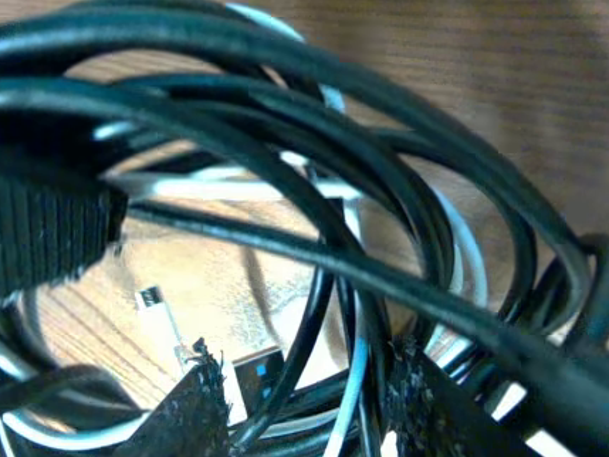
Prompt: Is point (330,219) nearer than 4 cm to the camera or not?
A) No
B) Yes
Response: A

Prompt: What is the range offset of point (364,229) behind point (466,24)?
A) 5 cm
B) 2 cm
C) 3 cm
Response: C

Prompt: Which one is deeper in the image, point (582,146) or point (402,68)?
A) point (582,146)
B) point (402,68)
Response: B

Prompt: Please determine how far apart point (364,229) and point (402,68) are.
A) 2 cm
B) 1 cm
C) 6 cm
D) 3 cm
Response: C

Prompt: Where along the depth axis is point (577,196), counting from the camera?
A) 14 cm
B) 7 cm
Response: A

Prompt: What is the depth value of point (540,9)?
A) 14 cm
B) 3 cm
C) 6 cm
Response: A

